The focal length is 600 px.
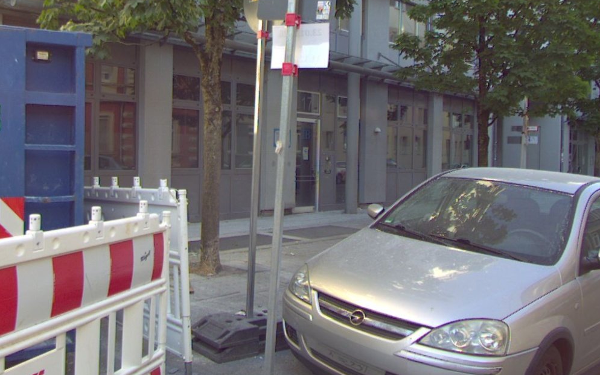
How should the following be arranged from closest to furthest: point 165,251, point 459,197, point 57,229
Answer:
point 57,229, point 459,197, point 165,251

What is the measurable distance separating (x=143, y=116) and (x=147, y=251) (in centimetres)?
361

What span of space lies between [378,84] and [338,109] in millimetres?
1693

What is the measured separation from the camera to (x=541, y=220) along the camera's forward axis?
422 cm

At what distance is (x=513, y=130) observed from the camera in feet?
88.3

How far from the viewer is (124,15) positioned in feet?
16.4

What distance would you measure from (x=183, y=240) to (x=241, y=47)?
398 cm

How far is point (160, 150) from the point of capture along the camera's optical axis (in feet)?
36.9

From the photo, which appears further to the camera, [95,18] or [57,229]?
[95,18]

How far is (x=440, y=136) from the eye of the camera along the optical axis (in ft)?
65.3

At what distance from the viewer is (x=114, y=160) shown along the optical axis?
35.0 feet

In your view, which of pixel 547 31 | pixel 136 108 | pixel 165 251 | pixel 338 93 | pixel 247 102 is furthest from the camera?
pixel 338 93

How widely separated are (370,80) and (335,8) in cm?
1409

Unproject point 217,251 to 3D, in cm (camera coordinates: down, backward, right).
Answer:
(88, -851, -118)

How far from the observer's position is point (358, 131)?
667 inches

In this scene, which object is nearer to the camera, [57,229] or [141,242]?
[57,229]

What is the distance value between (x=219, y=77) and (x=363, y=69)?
12.4ft

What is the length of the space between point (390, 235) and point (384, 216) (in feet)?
1.45

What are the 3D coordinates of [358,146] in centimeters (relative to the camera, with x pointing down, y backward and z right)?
(-110, -1696, 158)

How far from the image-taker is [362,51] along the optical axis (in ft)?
49.6

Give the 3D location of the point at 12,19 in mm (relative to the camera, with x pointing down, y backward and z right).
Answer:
(-2598, -9009, -4597)

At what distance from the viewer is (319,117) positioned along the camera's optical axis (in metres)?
18.5

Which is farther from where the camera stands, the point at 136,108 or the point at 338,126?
the point at 338,126
